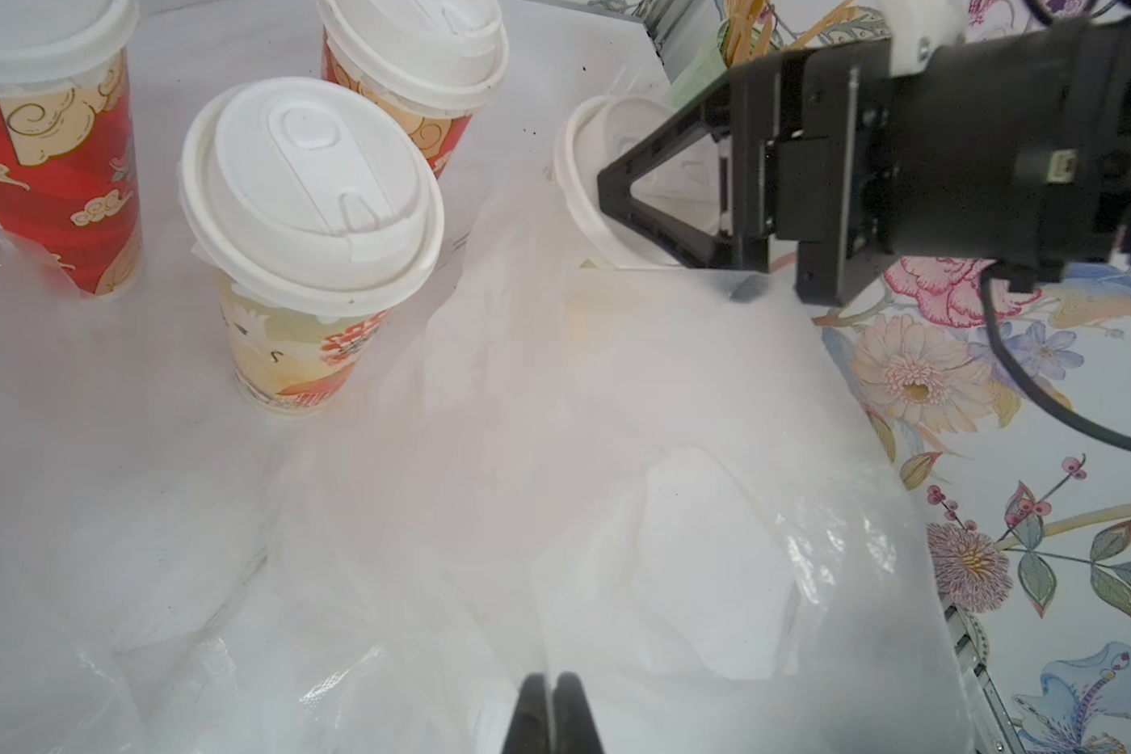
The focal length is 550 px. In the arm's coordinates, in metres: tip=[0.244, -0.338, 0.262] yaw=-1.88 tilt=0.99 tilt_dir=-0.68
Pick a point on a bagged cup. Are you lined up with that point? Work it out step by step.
Bagged cup: at (408, 6)
Where the gripper would land if lowered straight down: (330, 679)
Offset right in the image ~ -0.034 m (as if seen from straight overhead; perspective puts the point's pixel right of the landing spot)
Offset up in the image ~ 0.247 m
Image right, in the arm's axes = (cos(yaw), sin(yaw)) = (cos(-1.88), sin(-1.88)) = (-0.304, -0.953)
Image up, in the arm's axes = (-sin(yaw), cos(yaw)) = (0.953, -0.304)
Move = offset right * image right + offset up * image up = -0.034 * (-0.304, -0.953) + 0.247 * (0.953, -0.304) = (0.246, -0.043) m
Goal = tip + move = (0.244, -0.338) + (0.246, -0.043) = (0.490, -0.381) m
Distance to move = sqrt(0.246**2 + (-0.043)**2) = 0.250 m
Lined up (within 0.02 m)? 0.250 >= 0.02, so no
